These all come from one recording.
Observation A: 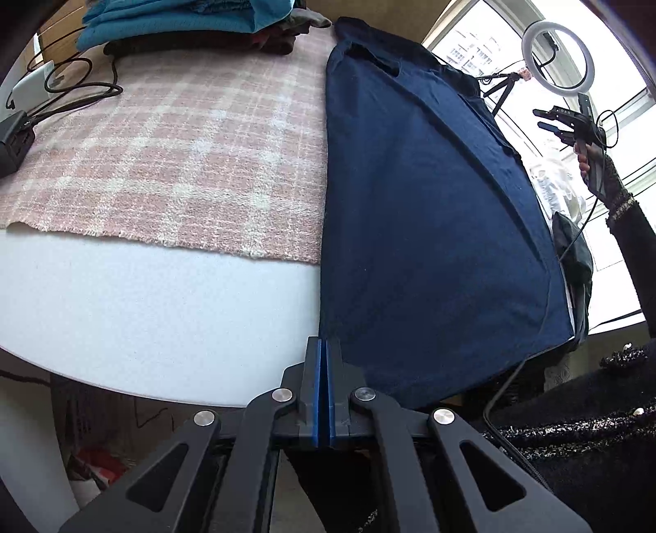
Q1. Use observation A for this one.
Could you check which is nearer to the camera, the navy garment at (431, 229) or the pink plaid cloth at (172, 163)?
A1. the pink plaid cloth

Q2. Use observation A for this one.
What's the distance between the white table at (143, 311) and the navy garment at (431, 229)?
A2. roughly 8.1 inches

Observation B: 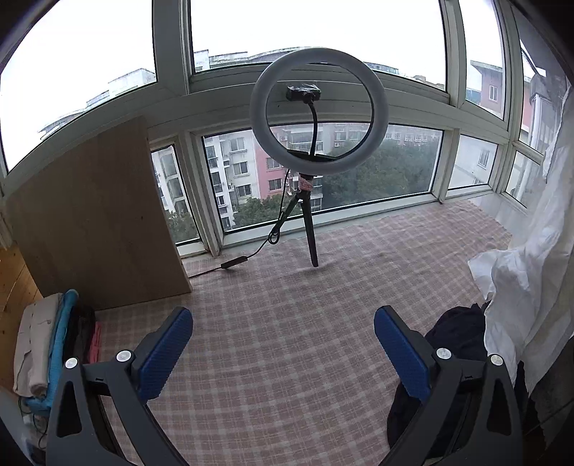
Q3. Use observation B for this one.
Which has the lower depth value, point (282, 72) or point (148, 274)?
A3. point (282, 72)

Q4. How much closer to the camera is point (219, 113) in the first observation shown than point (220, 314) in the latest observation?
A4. 11.1 inches

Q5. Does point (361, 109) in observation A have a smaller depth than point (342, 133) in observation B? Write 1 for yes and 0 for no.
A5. 1

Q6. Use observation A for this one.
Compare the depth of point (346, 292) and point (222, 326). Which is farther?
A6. point (346, 292)

